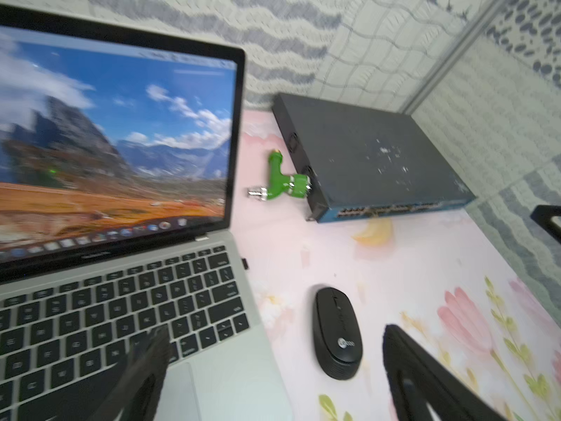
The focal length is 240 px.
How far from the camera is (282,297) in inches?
12.37

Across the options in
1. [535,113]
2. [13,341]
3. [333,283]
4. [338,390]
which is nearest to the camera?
[13,341]

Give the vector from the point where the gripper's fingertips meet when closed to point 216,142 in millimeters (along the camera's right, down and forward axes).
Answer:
(-64, -114, 145)

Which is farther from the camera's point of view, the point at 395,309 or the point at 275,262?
the point at 395,309

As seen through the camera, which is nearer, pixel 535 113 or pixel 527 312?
pixel 527 312

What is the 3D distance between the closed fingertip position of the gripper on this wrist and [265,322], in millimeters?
210

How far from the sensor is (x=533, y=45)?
0.530 meters

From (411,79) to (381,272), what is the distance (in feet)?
1.884

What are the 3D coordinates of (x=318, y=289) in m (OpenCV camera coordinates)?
(0.053, 0.105, 0.338)

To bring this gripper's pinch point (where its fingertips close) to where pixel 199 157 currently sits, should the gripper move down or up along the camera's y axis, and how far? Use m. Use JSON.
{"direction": "up", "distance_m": 0.099}

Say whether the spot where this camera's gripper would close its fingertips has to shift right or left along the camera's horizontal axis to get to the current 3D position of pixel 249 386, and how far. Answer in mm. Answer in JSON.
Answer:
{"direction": "left", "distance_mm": 30}

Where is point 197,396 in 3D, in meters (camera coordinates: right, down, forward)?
(-0.079, 0.165, 0.226)

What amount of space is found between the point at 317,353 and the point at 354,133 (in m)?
0.401

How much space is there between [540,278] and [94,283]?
34.52 inches

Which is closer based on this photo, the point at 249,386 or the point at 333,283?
the point at 249,386

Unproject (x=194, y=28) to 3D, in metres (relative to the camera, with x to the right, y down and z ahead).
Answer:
(-0.144, -0.285, 0.385)

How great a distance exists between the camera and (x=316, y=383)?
27.8 centimetres

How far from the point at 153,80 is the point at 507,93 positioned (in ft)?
2.566

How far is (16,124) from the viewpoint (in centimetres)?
15.9

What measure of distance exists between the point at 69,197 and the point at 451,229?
0.652m

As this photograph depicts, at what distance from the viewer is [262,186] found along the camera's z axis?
398mm

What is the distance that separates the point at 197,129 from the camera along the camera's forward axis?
22.4 cm

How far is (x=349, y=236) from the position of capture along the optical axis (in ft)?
1.346

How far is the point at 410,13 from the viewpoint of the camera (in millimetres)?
514

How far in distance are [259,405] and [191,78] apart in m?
0.296

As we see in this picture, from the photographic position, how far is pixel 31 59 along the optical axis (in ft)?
0.477

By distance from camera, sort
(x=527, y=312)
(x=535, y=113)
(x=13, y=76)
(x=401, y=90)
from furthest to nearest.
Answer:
(x=401, y=90)
(x=535, y=113)
(x=527, y=312)
(x=13, y=76)
